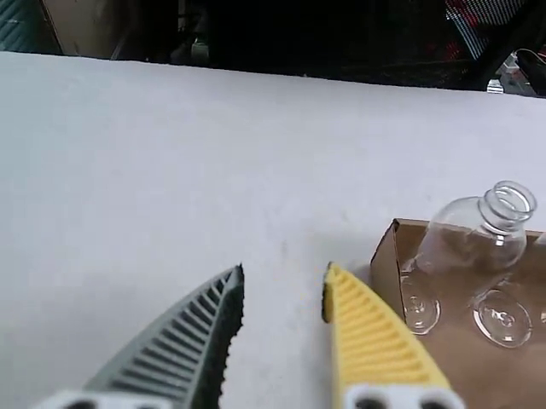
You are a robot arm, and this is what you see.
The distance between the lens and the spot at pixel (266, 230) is 11in.
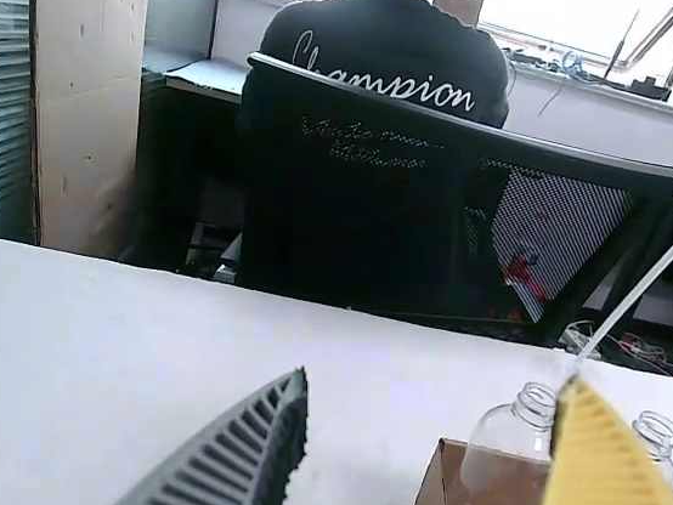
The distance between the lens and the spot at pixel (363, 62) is 35in.
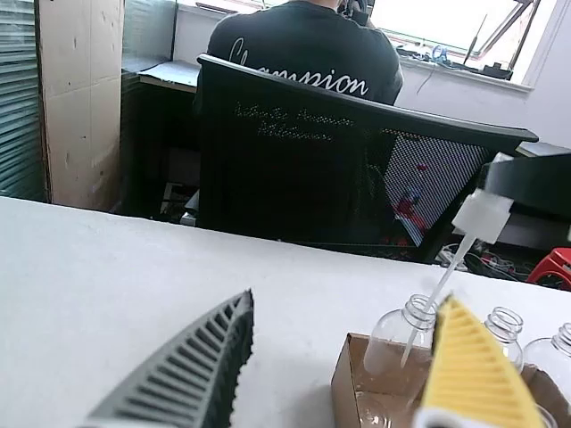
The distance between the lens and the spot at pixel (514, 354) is 10in.
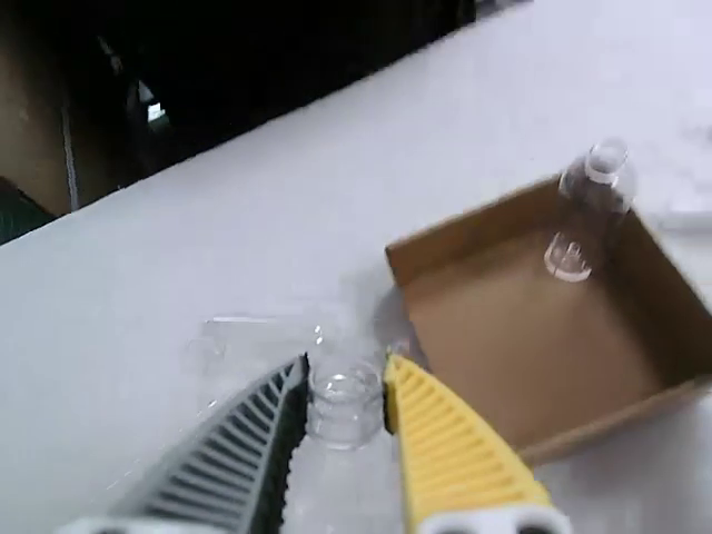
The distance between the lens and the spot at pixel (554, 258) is 14in.
